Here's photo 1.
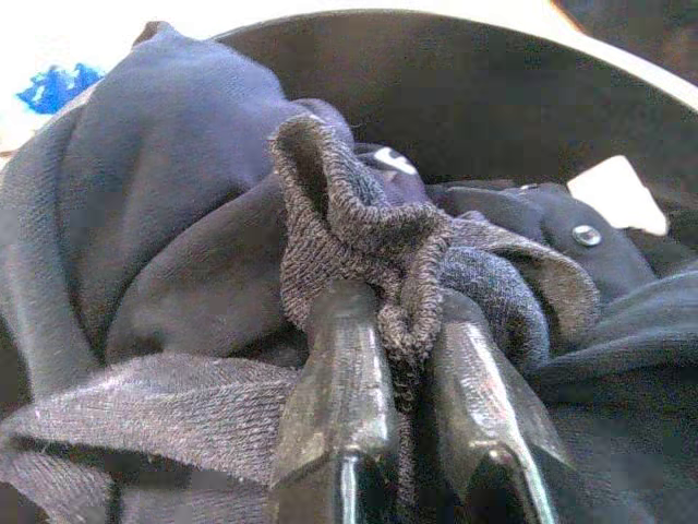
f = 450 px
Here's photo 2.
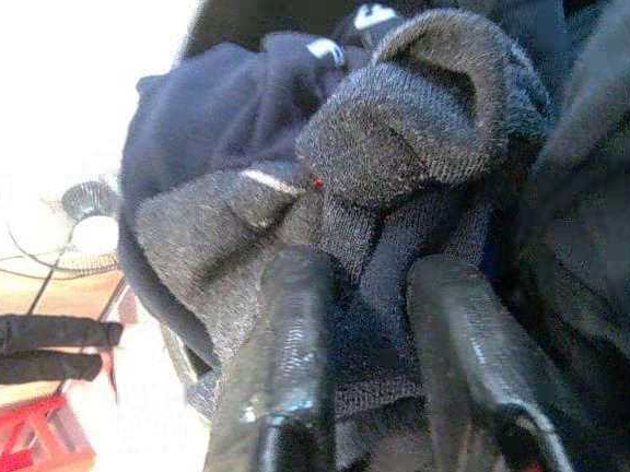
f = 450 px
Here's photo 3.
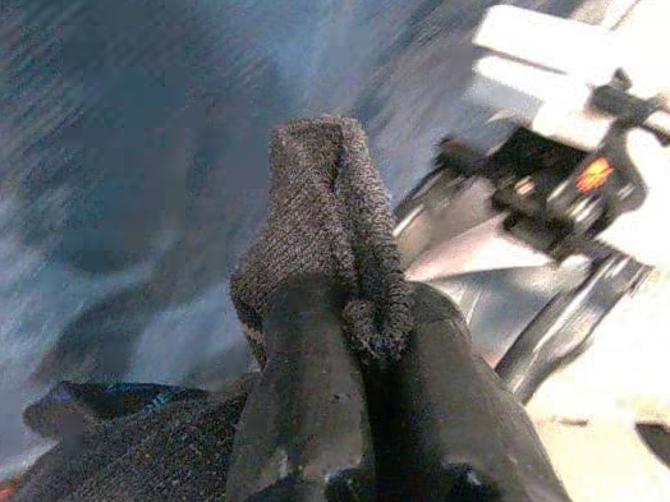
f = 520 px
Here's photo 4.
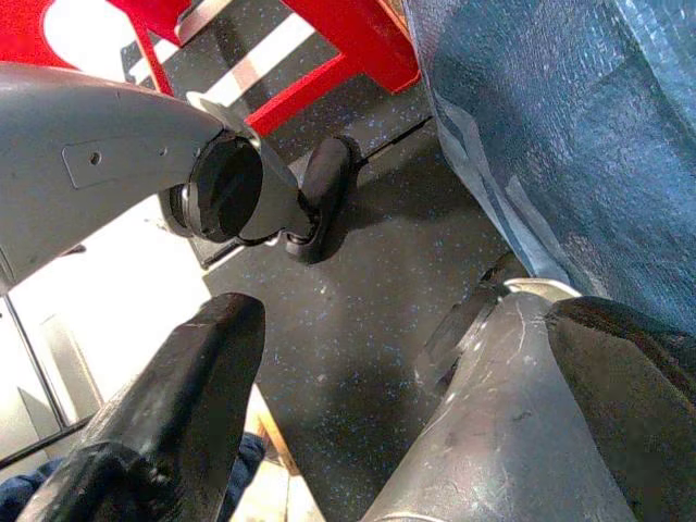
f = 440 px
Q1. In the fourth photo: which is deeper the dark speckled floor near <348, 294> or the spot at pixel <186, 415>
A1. The dark speckled floor near <348, 294>, it's more distant.

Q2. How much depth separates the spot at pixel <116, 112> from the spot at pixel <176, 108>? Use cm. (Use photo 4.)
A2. Around 4.8 cm deeper.

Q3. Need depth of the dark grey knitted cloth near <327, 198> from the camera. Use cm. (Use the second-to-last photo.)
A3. Roughly 9.7 cm from the viewpoint.

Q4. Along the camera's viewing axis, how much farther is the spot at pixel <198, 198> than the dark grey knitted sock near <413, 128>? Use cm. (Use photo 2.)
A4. Looks like 3.9 cm.

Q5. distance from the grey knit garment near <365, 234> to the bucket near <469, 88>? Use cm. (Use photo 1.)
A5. Looks like 20.0 cm.

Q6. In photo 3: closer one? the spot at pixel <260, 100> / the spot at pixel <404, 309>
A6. Closer: the spot at pixel <404, 309>

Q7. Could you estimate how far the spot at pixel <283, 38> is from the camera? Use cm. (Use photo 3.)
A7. Depth: 22.2 cm.

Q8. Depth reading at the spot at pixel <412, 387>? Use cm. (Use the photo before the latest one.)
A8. Somewhere near 6.6 cm.

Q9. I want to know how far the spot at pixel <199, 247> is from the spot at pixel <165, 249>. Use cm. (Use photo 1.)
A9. Best guess: 1.0 cm.

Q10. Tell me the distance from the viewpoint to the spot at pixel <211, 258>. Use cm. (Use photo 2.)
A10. Looks like 12.8 cm.

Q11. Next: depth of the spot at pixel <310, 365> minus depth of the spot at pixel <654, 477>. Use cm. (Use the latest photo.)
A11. The spot at pixel <310, 365> sits 64.8 cm further back.

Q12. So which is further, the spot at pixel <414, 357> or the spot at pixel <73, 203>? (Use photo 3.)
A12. The spot at pixel <73, 203> is the more distant one.

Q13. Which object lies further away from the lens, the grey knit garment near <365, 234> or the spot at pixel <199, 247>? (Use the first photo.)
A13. the spot at pixel <199, 247>

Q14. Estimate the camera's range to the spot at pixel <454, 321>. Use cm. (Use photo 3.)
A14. Somewhere near 7.8 cm.

